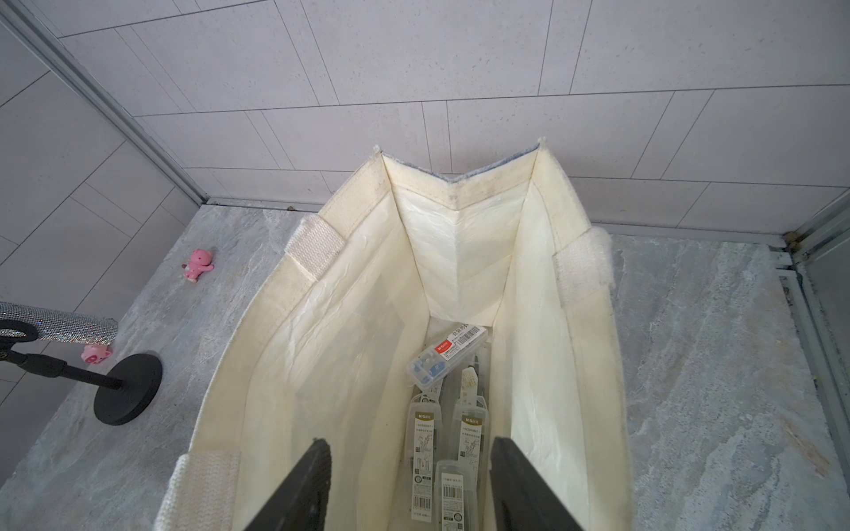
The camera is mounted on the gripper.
How far off are the gripper fingertips from the canvas bag at (482, 248)?
A) 0.22 m
B) 0.16 m
A)
